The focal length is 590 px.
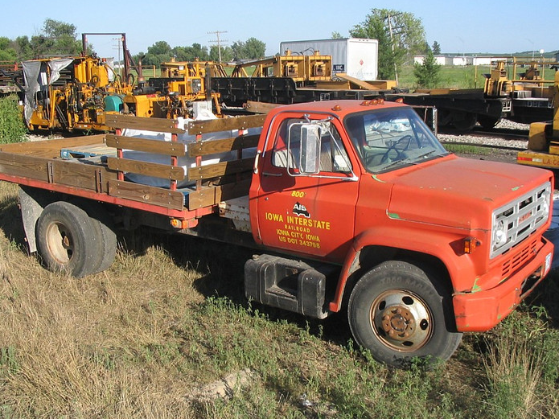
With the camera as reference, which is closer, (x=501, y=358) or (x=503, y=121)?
(x=501, y=358)

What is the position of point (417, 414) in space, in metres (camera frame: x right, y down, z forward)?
(0.92, 1.36, 3.91)

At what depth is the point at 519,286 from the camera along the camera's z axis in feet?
15.2

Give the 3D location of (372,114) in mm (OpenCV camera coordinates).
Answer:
(830, -844, 5249)

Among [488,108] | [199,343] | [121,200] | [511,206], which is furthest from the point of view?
[488,108]

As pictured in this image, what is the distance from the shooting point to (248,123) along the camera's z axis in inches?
247

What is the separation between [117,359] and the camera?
4.96 metres

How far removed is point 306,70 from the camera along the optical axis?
24.1 meters

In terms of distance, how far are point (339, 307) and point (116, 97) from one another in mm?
14481

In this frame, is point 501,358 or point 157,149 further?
point 157,149

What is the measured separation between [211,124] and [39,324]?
2456 mm

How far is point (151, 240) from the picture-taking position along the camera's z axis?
26.2ft

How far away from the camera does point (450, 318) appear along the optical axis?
14.5 ft

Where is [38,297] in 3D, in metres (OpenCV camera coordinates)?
(-2.53, 0.92, 6.21)

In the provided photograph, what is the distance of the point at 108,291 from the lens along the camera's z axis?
640cm

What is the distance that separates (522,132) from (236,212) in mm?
14193

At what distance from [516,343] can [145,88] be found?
14552 millimetres

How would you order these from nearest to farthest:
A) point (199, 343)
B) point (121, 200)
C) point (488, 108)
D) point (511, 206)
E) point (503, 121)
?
1. point (511, 206)
2. point (199, 343)
3. point (121, 200)
4. point (488, 108)
5. point (503, 121)

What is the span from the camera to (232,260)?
24.4ft

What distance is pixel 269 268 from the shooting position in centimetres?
536

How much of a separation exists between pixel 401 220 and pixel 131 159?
3102mm

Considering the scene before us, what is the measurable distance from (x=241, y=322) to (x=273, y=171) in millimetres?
1480

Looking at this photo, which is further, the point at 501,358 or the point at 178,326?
the point at 178,326
